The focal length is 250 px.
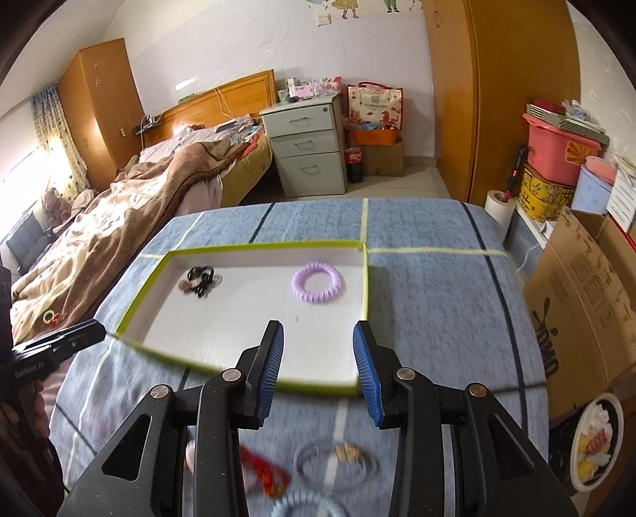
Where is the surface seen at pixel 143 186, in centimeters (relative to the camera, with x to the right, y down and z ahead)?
(-94.3, -44.2, 104.0)

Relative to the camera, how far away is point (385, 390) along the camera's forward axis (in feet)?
0.233

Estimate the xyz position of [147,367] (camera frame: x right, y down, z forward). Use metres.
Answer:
(-0.191, 0.113, 0.211)

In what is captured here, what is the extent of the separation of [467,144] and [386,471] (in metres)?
1.063

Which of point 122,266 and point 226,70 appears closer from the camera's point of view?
point 122,266

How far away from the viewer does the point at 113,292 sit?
12.57 inches

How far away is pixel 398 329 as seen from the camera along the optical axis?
20.5 centimetres

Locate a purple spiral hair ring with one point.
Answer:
(318, 282)

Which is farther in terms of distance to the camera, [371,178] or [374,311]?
[371,178]

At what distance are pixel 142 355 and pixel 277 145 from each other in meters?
1.281

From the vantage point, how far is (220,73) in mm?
1322

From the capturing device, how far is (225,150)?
1.154m

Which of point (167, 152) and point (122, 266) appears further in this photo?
point (167, 152)

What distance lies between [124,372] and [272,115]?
1290mm

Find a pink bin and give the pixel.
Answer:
(557, 146)

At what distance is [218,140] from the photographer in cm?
123.9

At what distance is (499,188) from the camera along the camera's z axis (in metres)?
0.777

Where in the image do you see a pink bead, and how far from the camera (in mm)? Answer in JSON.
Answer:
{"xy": [200, 278], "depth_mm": 291}

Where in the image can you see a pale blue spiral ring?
(306, 505)

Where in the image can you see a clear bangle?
[342,457]

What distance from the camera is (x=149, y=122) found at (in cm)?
153.4

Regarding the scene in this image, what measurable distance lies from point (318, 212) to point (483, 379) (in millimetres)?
300
